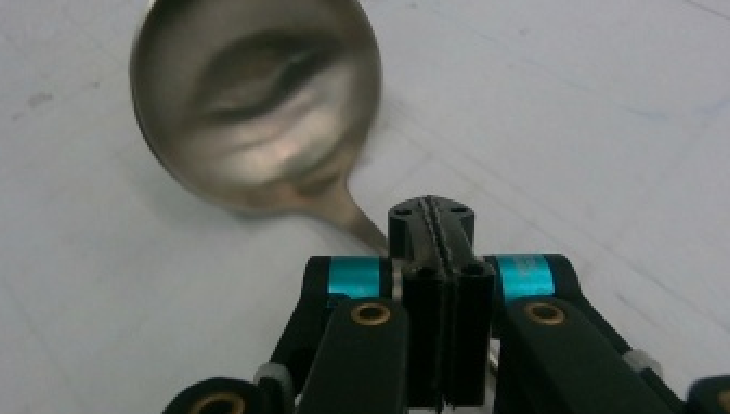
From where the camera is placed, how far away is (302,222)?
0.142 meters

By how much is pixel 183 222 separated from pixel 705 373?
5.77 inches

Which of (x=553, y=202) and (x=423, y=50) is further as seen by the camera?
(x=423, y=50)

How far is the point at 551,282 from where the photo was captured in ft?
0.257

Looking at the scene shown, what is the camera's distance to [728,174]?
0.463 feet

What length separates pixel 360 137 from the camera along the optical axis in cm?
15.5

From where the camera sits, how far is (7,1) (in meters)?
0.216

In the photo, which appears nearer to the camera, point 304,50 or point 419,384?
point 419,384

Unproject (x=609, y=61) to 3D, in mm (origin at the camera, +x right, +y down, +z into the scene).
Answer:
(90, -53, 171)

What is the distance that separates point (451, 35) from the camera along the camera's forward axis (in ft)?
0.605

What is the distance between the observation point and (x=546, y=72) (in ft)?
0.557

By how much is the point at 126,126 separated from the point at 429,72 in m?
0.110

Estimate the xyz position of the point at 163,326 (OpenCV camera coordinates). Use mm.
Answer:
(-54, 32, 126)

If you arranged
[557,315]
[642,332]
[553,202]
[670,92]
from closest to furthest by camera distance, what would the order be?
[557,315]
[642,332]
[553,202]
[670,92]

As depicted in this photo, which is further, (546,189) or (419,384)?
(546,189)

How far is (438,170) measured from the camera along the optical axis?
149mm

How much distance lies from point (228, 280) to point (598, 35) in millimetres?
161

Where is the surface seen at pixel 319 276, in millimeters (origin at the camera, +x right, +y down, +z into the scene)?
(-8, 12, 84)

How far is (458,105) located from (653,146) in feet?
0.210

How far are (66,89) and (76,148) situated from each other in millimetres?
33

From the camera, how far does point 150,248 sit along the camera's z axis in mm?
140

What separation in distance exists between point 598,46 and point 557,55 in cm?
1.7

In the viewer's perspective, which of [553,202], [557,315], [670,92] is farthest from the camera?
[670,92]
